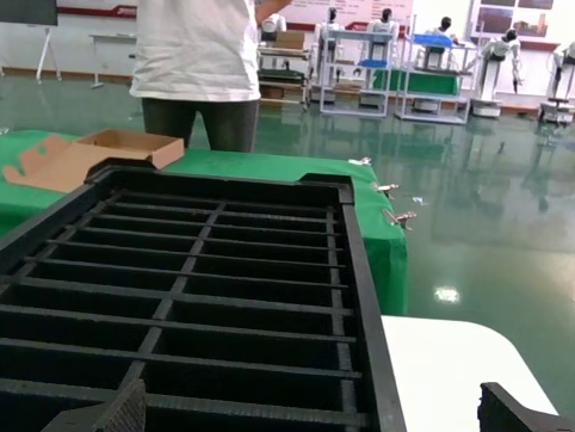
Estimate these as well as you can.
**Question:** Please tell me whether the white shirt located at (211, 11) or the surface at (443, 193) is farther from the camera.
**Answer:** the surface at (443, 193)

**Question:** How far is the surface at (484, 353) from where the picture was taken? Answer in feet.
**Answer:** approx. 1.7 ft

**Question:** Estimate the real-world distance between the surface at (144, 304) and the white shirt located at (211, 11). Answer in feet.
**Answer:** approx. 3.5 ft

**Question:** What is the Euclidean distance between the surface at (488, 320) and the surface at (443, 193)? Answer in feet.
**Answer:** approx. 5.4 ft

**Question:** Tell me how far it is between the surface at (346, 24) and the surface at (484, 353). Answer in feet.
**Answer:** approx. 21.5 ft

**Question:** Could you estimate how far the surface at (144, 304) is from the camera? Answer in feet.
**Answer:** approx. 1.3 ft

